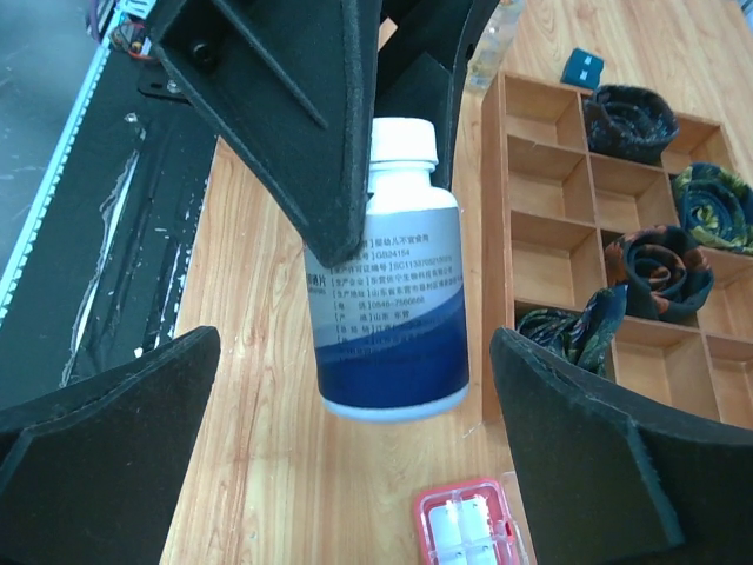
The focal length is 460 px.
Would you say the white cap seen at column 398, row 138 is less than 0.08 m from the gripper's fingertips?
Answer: Yes
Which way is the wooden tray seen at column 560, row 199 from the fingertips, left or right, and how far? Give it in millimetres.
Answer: It's 197 mm to the right.
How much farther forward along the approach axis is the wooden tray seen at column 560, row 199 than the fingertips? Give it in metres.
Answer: Around 0.281 m to go.
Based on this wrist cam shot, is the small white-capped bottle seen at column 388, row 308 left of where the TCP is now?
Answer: No
